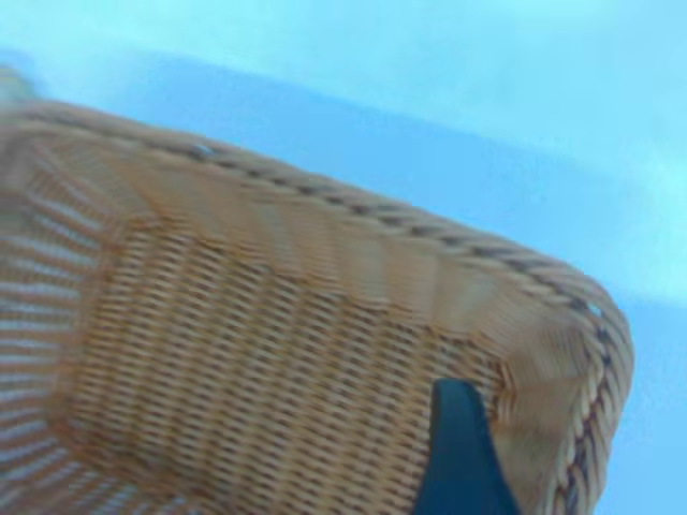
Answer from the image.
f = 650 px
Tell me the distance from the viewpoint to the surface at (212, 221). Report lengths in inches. 12.9 inches.
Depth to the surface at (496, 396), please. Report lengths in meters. 0.302 meters.
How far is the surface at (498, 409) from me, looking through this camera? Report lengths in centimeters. 30.1 centimeters.
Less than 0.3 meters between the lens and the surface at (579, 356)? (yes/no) Yes.
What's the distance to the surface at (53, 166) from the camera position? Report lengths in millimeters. 313 millimeters.
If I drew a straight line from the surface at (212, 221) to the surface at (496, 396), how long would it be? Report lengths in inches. 6.4 inches.
